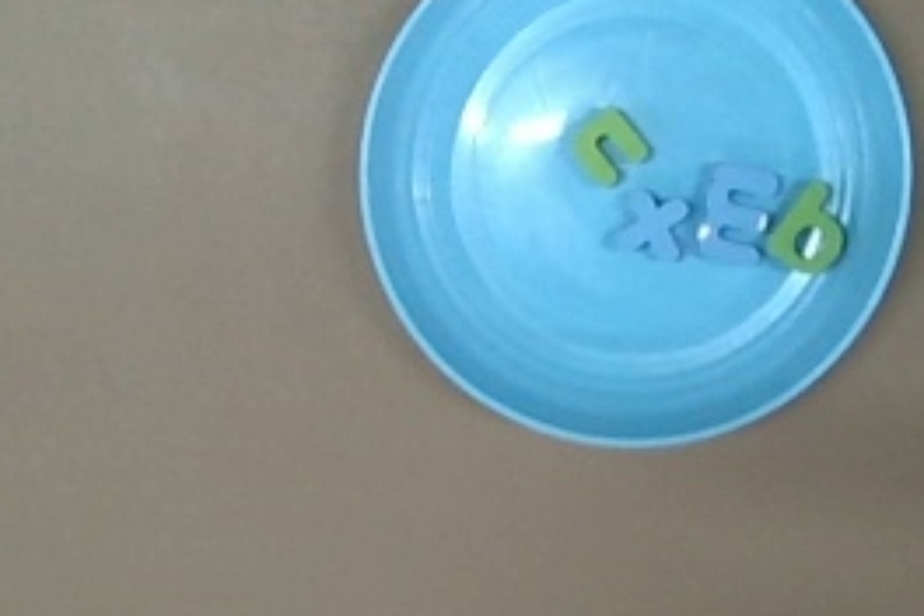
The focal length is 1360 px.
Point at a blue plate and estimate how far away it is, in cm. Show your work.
Position in the image: (638, 152)
Endpoints: (362, 173), (911, 173)
Size in pixels = 911 − 362 = 549 px
Real size ≈ 20.0 cm
Depth = focal length × real size / size in pixels = 1360 × 20.0 / 549 = 49.5 cm
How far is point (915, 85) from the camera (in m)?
0.503
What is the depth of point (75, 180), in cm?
54.7
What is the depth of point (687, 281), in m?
0.514
